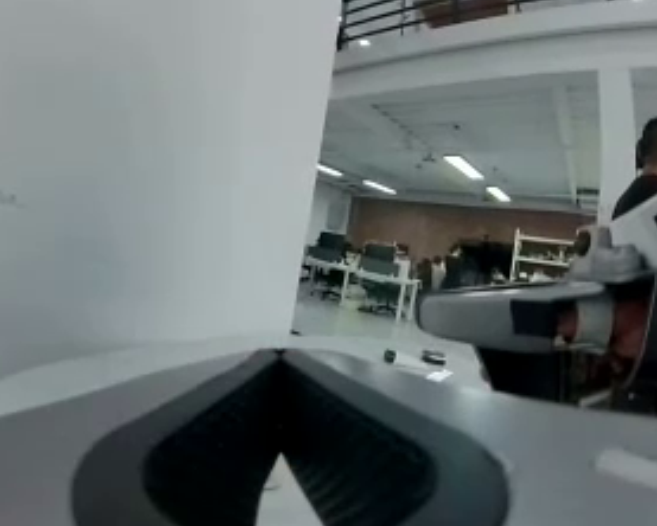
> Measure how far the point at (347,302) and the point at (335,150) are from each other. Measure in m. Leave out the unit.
2.90
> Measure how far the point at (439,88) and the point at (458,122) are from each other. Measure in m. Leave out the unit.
1.33
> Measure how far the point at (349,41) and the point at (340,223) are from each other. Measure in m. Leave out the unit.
3.65
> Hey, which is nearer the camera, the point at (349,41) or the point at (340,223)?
point at (349,41)
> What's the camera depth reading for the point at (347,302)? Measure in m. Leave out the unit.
6.82
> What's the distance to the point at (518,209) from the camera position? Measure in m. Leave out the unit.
6.04
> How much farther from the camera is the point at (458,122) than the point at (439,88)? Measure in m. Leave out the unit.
1.18
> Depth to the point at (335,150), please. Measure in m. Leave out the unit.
5.26
